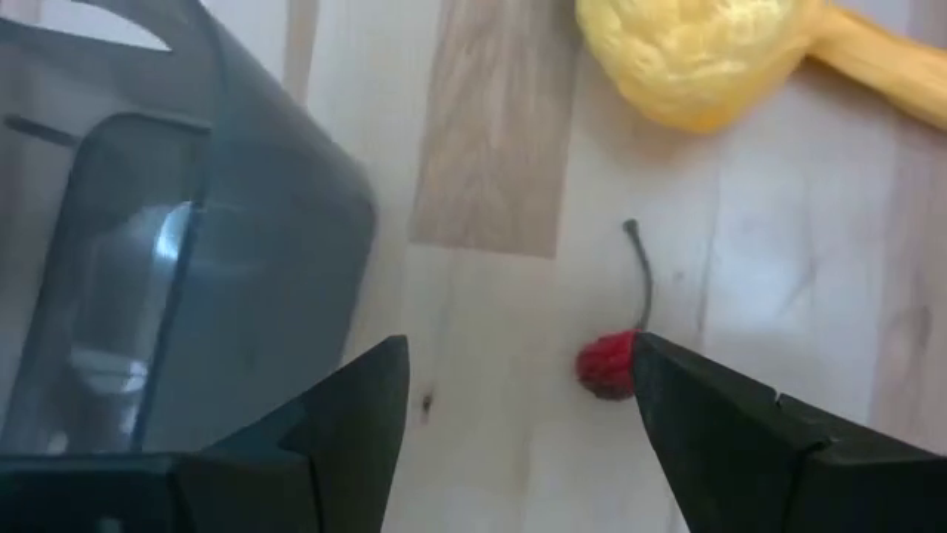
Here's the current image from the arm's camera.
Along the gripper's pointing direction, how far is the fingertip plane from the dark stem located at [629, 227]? 4.0 centimetres.
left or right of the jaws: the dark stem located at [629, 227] Right.
